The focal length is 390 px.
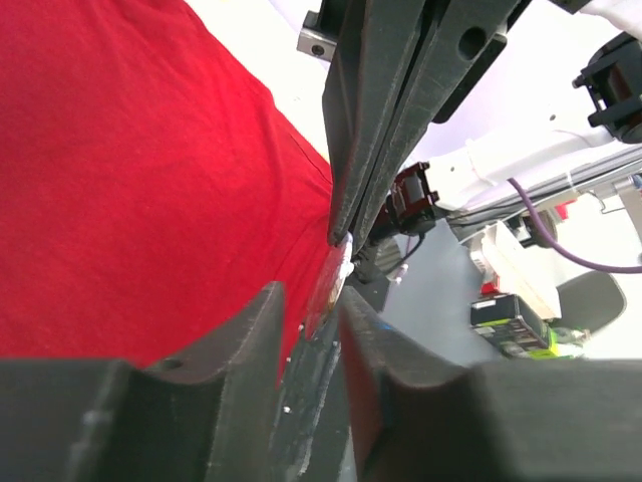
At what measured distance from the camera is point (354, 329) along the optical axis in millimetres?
97

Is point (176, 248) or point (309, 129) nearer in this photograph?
point (176, 248)

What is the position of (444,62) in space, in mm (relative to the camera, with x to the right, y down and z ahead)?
(42, -58, 124)

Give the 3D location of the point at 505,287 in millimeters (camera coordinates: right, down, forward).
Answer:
(433, 97, 881)

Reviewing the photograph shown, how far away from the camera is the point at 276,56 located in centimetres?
63.0

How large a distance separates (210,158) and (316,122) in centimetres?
24.8

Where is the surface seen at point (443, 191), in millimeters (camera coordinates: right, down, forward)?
(171, -70, 512)

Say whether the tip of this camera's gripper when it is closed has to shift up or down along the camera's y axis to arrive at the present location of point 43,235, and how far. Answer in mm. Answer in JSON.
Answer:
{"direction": "up", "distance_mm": 25}

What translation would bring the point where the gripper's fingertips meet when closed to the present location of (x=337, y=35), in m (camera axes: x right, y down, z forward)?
(0.012, -0.109, 0.021)

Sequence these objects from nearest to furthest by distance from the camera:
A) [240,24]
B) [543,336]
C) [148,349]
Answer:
[148,349] → [240,24] → [543,336]

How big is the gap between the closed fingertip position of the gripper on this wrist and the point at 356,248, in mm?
25

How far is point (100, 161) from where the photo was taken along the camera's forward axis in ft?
1.196

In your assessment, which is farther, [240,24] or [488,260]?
[488,260]

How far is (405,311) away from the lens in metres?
0.647

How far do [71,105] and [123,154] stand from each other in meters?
0.060

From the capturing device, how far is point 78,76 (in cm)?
37.7

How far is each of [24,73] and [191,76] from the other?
182 mm

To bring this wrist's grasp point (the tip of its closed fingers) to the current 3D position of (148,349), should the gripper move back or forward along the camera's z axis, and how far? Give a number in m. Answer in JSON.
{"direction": "forward", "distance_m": 0.189}

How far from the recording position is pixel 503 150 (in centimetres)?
46.0

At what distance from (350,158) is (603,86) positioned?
0.392 m

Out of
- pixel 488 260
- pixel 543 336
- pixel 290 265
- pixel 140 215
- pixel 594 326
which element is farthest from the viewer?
pixel 594 326

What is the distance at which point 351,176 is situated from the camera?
0.458 ft

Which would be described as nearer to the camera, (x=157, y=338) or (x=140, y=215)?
(x=157, y=338)

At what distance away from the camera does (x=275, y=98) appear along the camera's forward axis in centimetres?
59.1

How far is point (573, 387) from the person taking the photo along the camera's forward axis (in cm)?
3.3

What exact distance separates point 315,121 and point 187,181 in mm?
296

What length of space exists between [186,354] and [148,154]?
14.66 inches
